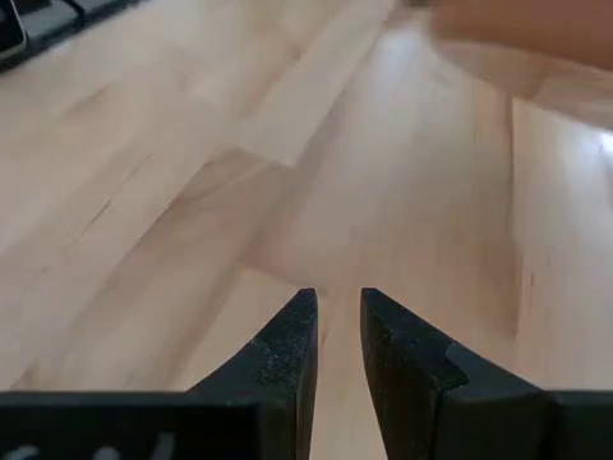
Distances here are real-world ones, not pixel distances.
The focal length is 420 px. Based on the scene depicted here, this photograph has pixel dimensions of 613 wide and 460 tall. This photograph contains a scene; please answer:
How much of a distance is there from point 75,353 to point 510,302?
20.5 cm

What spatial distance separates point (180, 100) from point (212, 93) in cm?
2.4

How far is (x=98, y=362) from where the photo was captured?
159 mm

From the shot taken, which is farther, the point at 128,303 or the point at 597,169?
the point at 597,169

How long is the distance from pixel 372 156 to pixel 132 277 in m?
0.168

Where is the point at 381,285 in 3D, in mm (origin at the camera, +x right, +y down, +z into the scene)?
(37, 28, 208)

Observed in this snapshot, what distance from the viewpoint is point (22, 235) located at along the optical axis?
18.8cm

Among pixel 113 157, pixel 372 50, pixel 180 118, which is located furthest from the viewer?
pixel 372 50

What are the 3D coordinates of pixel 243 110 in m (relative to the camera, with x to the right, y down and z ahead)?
(-0.043, -0.082, 0.284)

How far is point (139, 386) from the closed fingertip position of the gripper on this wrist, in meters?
0.096

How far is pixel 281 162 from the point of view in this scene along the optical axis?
10.05 inches

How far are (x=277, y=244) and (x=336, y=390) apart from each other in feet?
0.254

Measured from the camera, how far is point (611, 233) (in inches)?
10.67

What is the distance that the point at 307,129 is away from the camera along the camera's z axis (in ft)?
0.930

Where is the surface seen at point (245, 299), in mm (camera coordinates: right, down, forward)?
(-28, 32, 189)

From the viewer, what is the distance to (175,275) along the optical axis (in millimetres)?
190

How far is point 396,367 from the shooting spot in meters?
0.075

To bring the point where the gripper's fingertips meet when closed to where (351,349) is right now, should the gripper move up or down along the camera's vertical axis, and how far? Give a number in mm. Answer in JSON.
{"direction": "down", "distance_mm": 33}

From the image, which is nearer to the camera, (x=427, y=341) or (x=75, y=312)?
(x=427, y=341)

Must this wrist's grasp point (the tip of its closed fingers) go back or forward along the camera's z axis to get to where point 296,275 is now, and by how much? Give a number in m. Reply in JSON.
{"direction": "forward", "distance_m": 0.093}

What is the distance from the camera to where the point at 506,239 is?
0.248 m

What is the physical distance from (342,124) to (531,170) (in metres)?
0.143

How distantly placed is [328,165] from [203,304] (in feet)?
0.405

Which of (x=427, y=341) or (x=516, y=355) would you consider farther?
(x=516, y=355)

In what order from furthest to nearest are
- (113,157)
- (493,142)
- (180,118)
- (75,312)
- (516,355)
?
(493,142)
(180,118)
(113,157)
(516,355)
(75,312)

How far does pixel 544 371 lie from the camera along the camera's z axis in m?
0.193

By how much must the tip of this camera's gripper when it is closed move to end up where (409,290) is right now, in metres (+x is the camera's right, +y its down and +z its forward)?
(0.042, 0.011, 0.100)
